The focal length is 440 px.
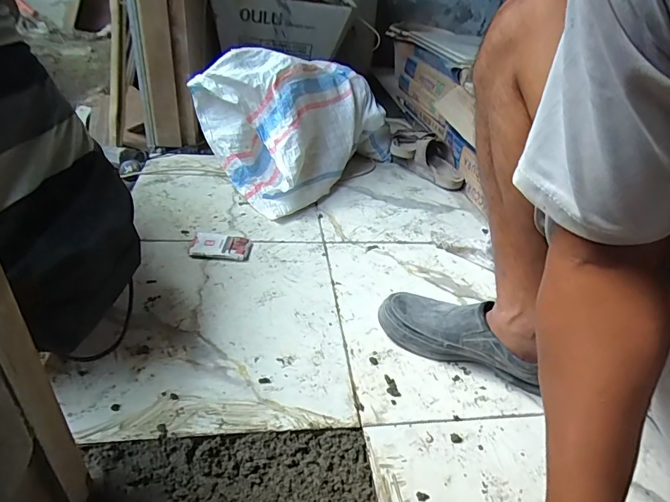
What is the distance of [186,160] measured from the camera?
1120mm

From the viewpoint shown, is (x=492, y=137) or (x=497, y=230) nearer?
(x=492, y=137)

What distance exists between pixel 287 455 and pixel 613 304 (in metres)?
0.375

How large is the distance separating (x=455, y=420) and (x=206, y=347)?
1.146 feet

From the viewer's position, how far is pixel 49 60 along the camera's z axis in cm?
179.0

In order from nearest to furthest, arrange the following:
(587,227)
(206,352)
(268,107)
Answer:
(587,227)
(206,352)
(268,107)

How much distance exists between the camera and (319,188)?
100.3 centimetres

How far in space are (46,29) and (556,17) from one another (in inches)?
99.25

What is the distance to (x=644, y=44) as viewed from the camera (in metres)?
0.204

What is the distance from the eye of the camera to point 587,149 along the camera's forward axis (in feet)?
0.882

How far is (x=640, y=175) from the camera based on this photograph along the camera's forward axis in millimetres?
255

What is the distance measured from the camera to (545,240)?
19.58 inches

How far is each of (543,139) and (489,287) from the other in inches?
20.62

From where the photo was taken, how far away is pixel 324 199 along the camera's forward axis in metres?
0.996

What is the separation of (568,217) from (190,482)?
0.452 m

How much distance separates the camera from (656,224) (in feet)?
0.932

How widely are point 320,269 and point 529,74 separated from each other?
46.8 cm

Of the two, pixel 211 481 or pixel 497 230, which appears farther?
pixel 497 230

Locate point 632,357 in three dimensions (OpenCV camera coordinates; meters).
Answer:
(0.208, 0.075, 0.306)

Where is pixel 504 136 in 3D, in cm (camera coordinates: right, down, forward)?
(17.8, -12.1, 46.0)

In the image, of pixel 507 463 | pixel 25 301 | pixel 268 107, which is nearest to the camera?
pixel 25 301

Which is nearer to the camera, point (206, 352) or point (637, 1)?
point (637, 1)

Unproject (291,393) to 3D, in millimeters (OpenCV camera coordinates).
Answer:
(-56, 185, 566)
